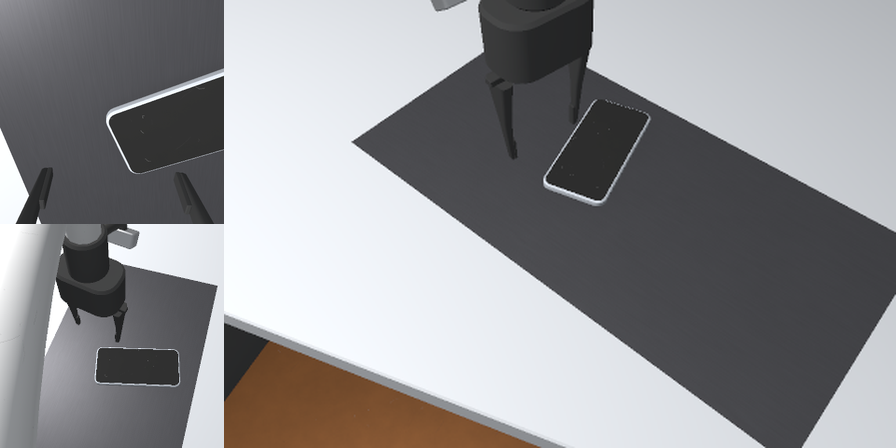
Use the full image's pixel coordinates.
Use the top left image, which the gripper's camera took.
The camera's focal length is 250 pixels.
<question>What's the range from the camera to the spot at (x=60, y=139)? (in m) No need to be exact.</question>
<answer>0.21 meters</answer>
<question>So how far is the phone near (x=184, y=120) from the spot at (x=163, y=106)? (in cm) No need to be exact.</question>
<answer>2 centimeters</answer>
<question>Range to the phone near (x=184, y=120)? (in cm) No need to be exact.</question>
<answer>19 centimeters</answer>
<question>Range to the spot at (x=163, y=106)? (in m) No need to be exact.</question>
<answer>0.19 meters</answer>
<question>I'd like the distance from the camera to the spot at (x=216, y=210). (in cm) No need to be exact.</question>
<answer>26 centimeters</answer>
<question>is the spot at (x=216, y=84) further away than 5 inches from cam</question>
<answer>yes</answer>
